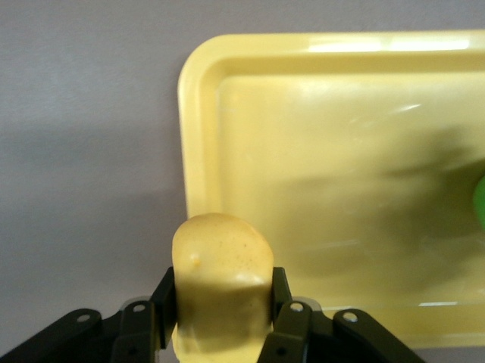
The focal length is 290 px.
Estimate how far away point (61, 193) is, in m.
0.255
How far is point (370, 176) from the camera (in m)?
0.252
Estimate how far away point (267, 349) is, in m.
0.085
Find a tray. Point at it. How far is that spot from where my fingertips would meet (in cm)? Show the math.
Where the fingertips would meet: at (226, 295), depth ≈ 16.4 cm
Tray: at (341, 141), depth ≈ 24.5 cm
Ahead = object depth − fingertip depth = 24.5 − 16.4 = 8.1 cm
Right of the fingertips ≈ 9.1 cm
Down from the fingertips ≈ -9.8 cm
Total distance = √(ahead² + right² + down²) = √(8.1² + 9.1² + (-9.8)²) = 15.6 cm
